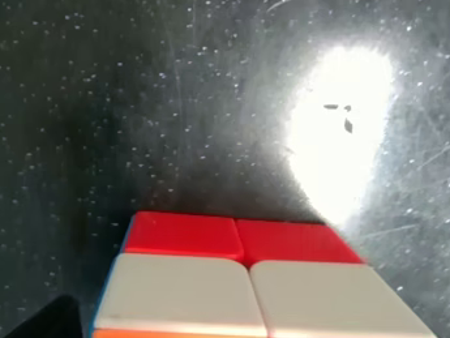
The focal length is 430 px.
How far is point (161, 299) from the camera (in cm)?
6.9
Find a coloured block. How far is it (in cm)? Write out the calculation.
Pixel: (165, 234)
Opposite edges: (129, 231), (239, 239)
Span in the image = √((239 - 129)² + (239 - 231)²) = 110 px
Actual span ≈ 2.4 cm
Depth = focal length × actual span / span in the image = 430 × 2.4 / 110 = 9.4 cm
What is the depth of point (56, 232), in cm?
10.6
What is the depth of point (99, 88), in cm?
9.9
